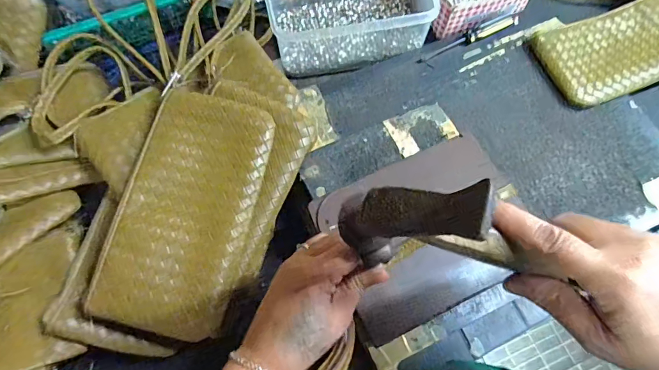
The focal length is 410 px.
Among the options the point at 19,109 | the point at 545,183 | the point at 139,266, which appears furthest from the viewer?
the point at 545,183

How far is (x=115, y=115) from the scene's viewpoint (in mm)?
402

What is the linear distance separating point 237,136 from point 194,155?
4.2 cm

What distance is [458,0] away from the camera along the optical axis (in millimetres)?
556

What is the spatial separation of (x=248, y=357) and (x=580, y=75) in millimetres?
464

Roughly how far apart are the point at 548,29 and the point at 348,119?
0.890 ft

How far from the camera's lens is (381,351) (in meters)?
0.37

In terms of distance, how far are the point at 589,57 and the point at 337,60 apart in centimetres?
30.2

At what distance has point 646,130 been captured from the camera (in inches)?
18.19

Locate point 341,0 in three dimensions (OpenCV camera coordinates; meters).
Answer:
(0.016, -0.251, 0.555)

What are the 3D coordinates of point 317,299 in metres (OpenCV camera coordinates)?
(-0.008, 0.074, 0.268)

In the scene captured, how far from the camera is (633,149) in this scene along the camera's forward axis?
0.45 m

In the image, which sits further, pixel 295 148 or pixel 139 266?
pixel 295 148

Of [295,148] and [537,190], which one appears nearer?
[295,148]

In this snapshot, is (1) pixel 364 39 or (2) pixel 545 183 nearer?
(2) pixel 545 183

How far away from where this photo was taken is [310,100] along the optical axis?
475 millimetres

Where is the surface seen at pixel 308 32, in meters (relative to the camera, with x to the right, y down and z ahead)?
(-0.027, -0.196, 0.529)

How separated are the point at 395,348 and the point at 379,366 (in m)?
0.02

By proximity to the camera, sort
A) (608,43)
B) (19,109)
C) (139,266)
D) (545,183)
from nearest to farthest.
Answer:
(139,266) → (19,109) → (545,183) → (608,43)

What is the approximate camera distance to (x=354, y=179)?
39.4cm

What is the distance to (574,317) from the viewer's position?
0.684ft

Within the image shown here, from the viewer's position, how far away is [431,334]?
0.38 m

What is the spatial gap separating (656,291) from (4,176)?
18.96 inches
